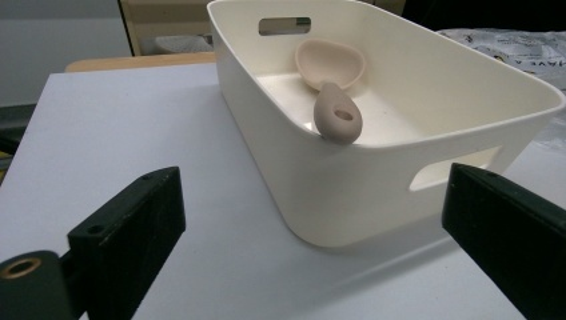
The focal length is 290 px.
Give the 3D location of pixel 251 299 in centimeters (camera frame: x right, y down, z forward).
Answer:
(-1.9, 8.2, 17.1)

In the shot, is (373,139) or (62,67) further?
(62,67)

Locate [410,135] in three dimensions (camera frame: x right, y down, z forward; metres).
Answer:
(0.135, -0.026, 0.307)

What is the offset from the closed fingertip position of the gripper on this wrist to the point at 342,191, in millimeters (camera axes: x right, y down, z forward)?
(21, 9, 36)

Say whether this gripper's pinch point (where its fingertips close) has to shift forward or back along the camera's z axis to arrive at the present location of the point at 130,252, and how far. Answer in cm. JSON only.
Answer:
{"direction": "back", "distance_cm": 4.8}

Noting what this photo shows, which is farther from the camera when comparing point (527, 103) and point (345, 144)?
point (527, 103)

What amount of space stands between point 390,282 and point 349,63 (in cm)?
26.9

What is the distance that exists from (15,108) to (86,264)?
150.9 cm

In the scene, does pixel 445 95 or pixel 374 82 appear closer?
pixel 445 95

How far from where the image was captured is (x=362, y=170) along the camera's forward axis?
138 millimetres

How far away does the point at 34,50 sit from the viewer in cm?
107.7

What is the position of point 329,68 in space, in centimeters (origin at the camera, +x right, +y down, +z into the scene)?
(5.8, -11.6, 36.6)

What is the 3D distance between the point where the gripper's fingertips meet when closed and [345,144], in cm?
2.2

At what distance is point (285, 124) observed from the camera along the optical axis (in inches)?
5.88

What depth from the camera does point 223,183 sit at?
0.239 m

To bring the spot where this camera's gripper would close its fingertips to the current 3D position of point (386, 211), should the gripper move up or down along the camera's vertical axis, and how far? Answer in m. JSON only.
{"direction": "down", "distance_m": 0.024}

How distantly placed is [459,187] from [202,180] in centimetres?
19.3

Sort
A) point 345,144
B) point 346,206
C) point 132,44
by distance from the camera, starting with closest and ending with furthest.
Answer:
point 345,144 → point 346,206 → point 132,44

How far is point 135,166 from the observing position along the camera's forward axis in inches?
9.63

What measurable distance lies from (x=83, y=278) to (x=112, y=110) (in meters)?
0.291

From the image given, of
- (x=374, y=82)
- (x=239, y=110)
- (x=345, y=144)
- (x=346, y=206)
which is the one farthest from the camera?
(x=374, y=82)

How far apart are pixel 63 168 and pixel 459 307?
12.04 inches

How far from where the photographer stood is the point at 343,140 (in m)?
0.117

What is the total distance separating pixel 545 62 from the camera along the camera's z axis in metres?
0.409

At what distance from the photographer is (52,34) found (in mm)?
1073

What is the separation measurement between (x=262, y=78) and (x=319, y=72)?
0.243 ft

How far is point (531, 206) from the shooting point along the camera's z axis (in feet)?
0.224
